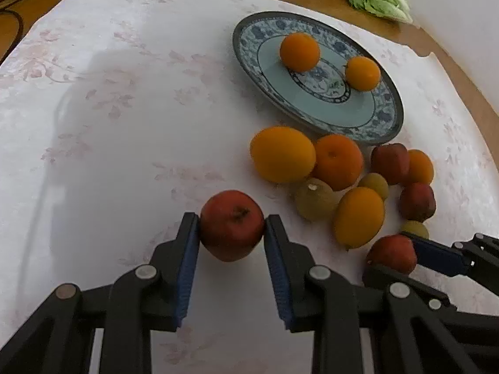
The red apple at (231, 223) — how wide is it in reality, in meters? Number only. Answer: 0.027
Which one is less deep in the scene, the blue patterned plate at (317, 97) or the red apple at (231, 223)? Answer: red apple
